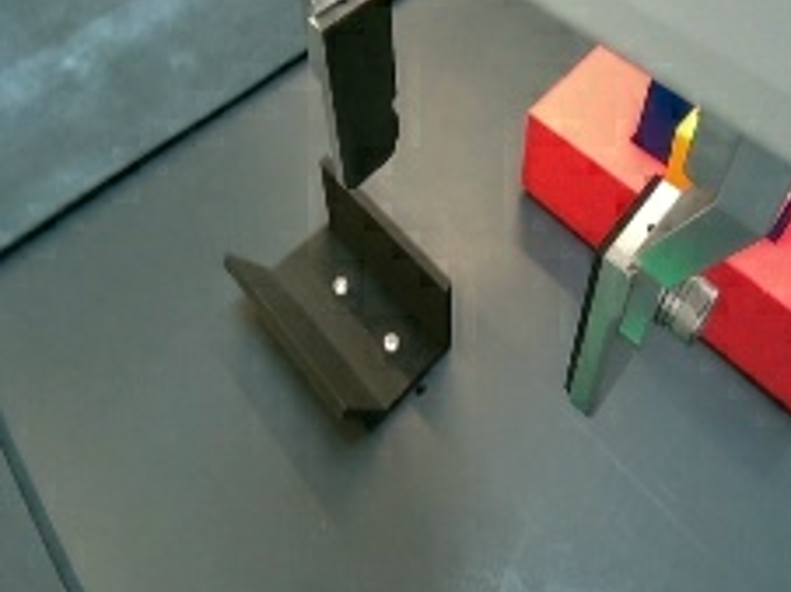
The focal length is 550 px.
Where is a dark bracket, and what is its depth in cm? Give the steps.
Position in the image: (358, 310)
Opposite edges: (295, 250), (421, 376)
Apparent span = sqrt((421 - 295)^2 + (376 - 250)^2) = 178 px
Actual span ≈ 12.0 cm
Distance = focal length * actual span / apparent span = 550 * 12.0 / 178 = 37.1 cm
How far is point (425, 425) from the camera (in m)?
0.337
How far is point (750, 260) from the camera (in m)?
0.322
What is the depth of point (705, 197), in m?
0.094
